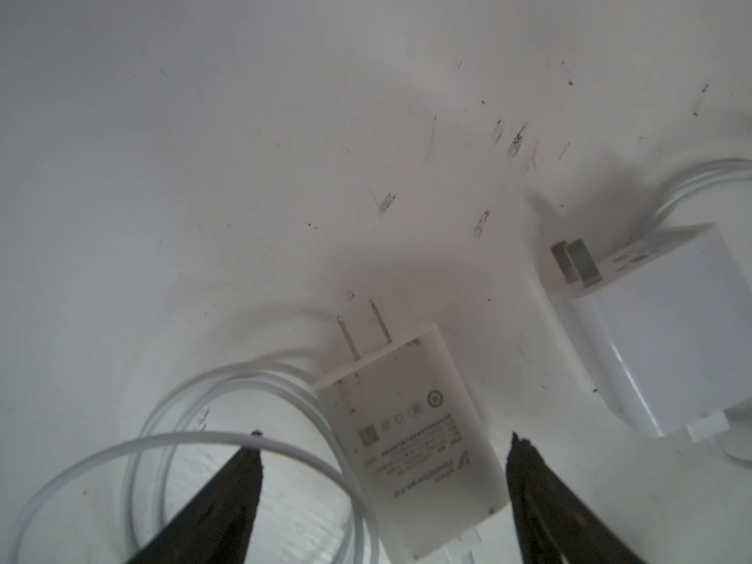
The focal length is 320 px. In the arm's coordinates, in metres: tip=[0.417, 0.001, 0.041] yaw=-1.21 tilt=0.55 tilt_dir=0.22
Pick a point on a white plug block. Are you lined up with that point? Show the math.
White plug block: at (397, 406)
Spot straight below the gripper: (377, 450)
Offset right in the image ≈ 0.006 m
Offset up in the image ≈ 0.013 m
Image right, in the arm's axes = (cos(yaw), sin(yaw)) = (cos(-1.21), sin(-1.21)) = (0.353, -0.936)
Image up, in the arm's axes = (-sin(yaw), cos(yaw)) = (0.936, 0.353)
Move = offset right × image right + offset up × image up = 0.006 × (0.353, -0.936) + 0.013 × (0.936, 0.353) = (0.014, -0.001) m
Goal = tip + move = (0.417, 0.001) + (0.014, -0.001) = (0.431, 0.000) m
Length of the move = √(0.014² + (-0.001)²) = 0.014 m
Lined up (within 0.02 m)? 0.014 < 0.02, so yes
